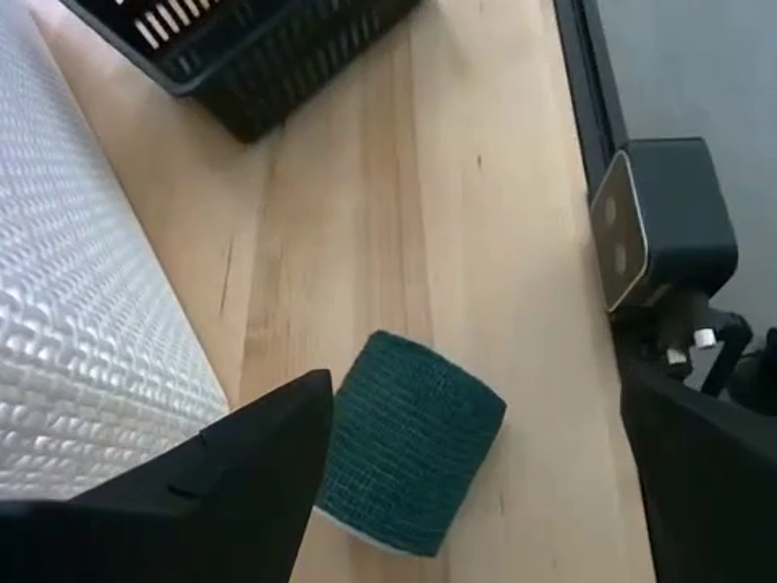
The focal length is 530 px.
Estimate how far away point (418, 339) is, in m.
0.20
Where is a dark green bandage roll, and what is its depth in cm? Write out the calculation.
Location: (418, 413)
Opposite edges: (357, 532), (443, 360)
Size in pixels = √((443 - 357)² + (532 - 360)²) = 192 px
Physical size ≈ 5.5 cm
Distance = focal length · physical size / size in pixels = 530 · 5.5 / 192 = 15.2 cm
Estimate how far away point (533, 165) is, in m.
0.22
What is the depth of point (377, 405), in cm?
15.7
